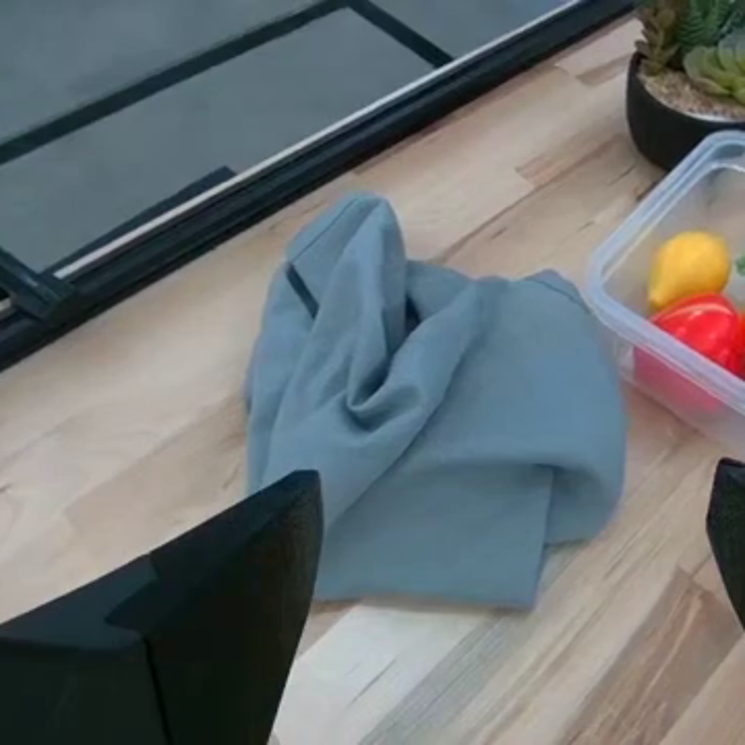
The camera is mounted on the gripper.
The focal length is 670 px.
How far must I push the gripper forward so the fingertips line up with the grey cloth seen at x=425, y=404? The grey cloth seen at x=425, y=404 is 16.6 cm ahead.
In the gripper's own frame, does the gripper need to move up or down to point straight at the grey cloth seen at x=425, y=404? You'd move down.
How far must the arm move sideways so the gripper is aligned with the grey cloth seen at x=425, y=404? Just about 2.1 cm left.
